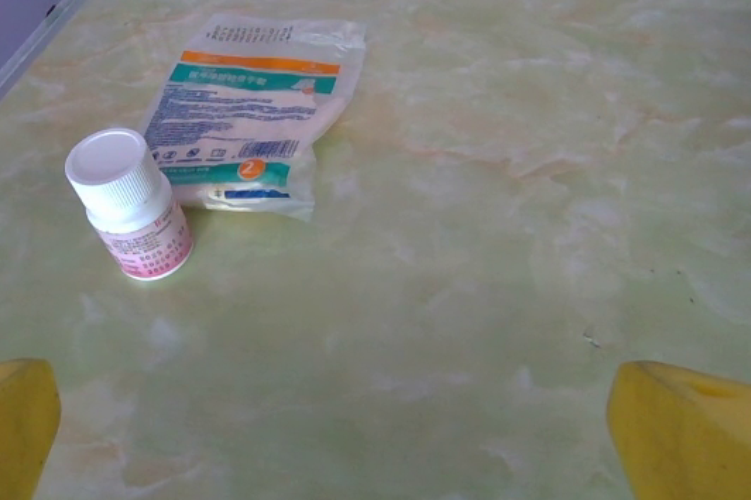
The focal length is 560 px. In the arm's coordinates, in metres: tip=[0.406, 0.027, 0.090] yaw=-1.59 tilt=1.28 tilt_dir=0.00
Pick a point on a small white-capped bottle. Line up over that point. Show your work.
Small white-capped bottle: pixel (113, 173)
Where the gripper would land: (349, 484)
Offset right in the image ≈ -0.068 m
Offset up in the image ≈ 0.072 m
Image right, in the arm's axes = (cos(yaw), sin(yaw)) = (cos(-1.59), sin(-1.59)) = (-0.019, -1.000)
Image up, in the arm's axes = (-sin(yaw), cos(yaw)) = (1.000, -0.019)
Move = offset right · image right + offset up · image up = -0.068 · (-0.019, -1.000) + 0.072 · (1.000, -0.019) = (0.073, 0.067) m
Goal = tip + move = (0.406, 0.027) + (0.073, 0.067) = (0.479, 0.094) m
Length of the move = √(0.073² + 0.067²) = 0.099 m
Lined up already (within 0.02 m)? 0.099 ≥ 0.02, so no
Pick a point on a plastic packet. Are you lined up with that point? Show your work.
Plastic packet: pixel (257, 88)
Where the gripper would land: (349, 484)
Offset right in the image ≈ -0.040 m
Offset up in the image ≈ 0.166 m
Image right, in the arm's axes = (cos(yaw), sin(yaw)) = (cos(-1.59), sin(-1.59)) = (-0.019, -1.000)
Image up, in the arm's axes = (-sin(yaw), cos(yaw)) = (1.000, -0.019)
Move = offset right · image right + offset up · image up = -0.040 · (-0.019, -1.000) + 0.166 · (1.000, -0.019) = (0.167, 0.037) m
Goal = tip + move = (0.406, 0.027) + (0.167, 0.037) = (0.573, 0.064) m
Length of the move = √(0.167² + 0.037²) = 0.171 m
Lined up (within 0.02 m)? 0.171 ≥ 0.02, so no
